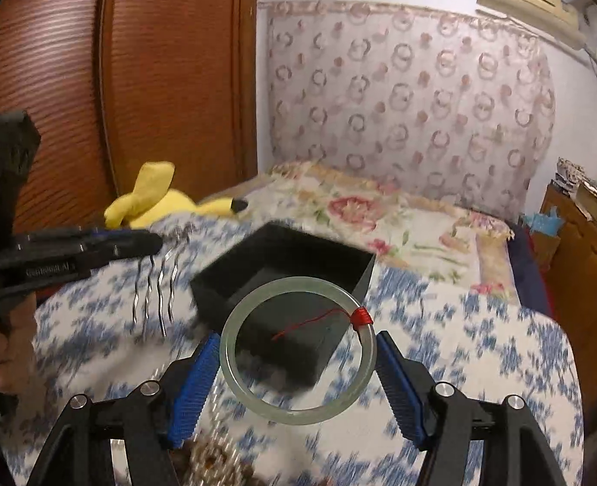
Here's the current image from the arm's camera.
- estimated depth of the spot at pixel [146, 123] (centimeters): 79.4
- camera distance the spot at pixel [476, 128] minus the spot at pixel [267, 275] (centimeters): 117.3
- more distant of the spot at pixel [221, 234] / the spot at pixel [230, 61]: spot at pixel [230, 61]
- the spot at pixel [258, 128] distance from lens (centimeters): 216.9
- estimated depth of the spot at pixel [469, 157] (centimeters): 160.4
